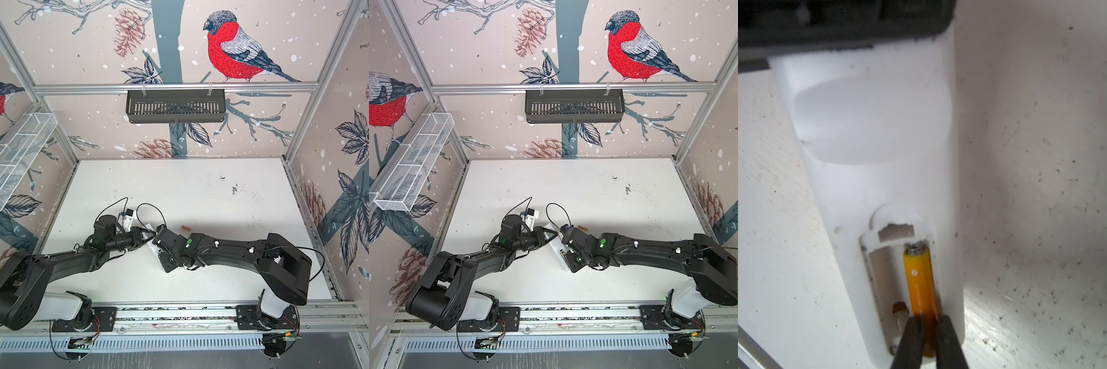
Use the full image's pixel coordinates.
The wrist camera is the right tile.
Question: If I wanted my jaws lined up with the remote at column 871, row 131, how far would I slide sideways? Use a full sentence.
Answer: Measured sideways from the fingers, the position of the remote at column 871, row 131 is 1.5 cm to the left.

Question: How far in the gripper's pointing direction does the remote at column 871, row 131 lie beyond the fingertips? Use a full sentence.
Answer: Moving straight along its axis, the tool tip reaches the level of the remote at column 871, row 131 after 0.5 cm.

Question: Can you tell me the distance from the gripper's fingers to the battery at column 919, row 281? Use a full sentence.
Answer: The battery at column 919, row 281 sits 2.2 cm from the gripper's fingertips.

